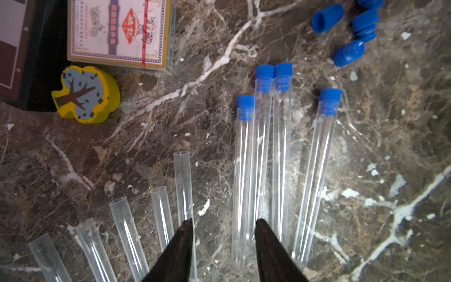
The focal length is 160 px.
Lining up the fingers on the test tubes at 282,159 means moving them 2.3 in right and 0.0 in up.
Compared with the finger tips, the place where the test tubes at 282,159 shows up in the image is higher.
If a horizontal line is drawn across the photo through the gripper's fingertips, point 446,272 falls below it.
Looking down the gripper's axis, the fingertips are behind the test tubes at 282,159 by 2.6 in.
